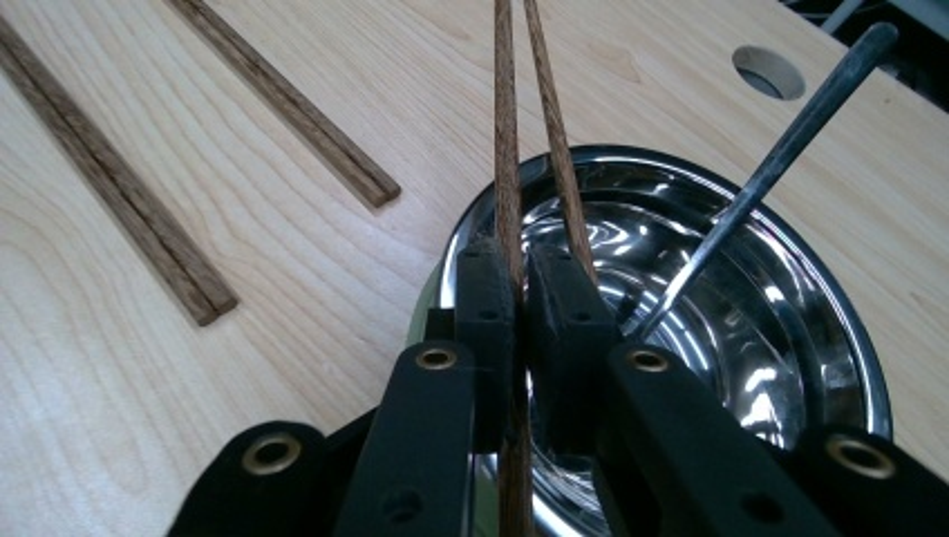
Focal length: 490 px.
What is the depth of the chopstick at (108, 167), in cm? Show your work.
True span ≈ 1.3 cm
Edges: (91, 181), (121, 158)
Apparent span = √((121 - 91)² + (181 - 158)²) = 38 px
Distance = focal length · true span / apparent span = 490 · 1.3 / 38 = 16.8 cm
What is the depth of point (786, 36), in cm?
33.3
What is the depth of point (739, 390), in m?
0.17
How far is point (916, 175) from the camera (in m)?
0.28
